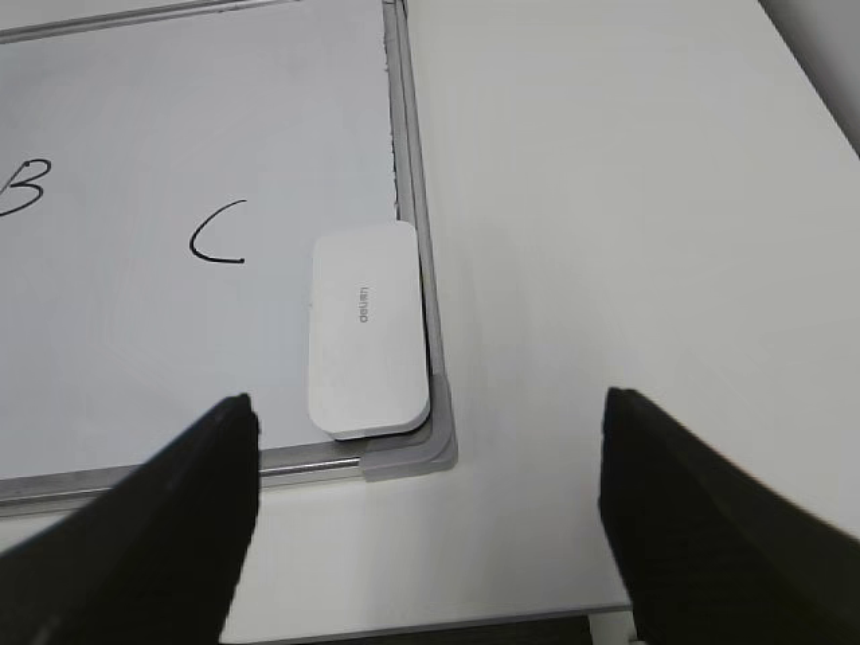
### the depth at the flat white plastic eraser at (366, 332)?
roughly 343 mm

### Is the flat white plastic eraser at (366, 332) on the gripper's right or left side?
left

